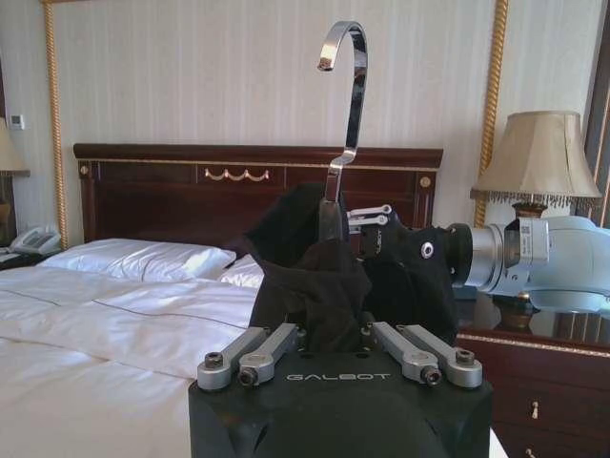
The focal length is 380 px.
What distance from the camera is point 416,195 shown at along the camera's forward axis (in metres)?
1.702

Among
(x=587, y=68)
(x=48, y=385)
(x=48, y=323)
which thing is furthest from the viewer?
(x=587, y=68)

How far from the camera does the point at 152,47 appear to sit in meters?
1.975

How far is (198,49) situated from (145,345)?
62.11 inches

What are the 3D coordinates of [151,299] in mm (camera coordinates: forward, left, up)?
(1168, 487, -205)

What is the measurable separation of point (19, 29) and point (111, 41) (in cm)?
63.3

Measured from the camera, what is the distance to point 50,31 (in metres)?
2.106

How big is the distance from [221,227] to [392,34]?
1238 mm

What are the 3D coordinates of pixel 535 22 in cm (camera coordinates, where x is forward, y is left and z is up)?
(154.2, -94.5, 87.3)

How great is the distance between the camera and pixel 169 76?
1.975 metres

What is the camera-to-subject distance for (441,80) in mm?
1659

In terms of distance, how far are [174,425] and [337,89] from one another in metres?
1.551

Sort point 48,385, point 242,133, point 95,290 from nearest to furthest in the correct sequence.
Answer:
point 48,385, point 95,290, point 242,133

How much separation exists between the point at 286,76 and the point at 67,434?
1649 mm

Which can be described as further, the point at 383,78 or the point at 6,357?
the point at 383,78

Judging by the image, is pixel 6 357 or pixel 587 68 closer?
pixel 6 357

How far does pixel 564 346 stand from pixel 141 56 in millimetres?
2296

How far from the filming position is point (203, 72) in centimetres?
192.6

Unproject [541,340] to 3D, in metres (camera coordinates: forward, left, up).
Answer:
(1.195, -0.754, -0.343)

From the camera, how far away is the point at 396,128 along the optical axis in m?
1.735

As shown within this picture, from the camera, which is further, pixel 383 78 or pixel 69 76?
pixel 69 76

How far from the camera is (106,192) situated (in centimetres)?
212.1

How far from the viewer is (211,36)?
1.889 meters
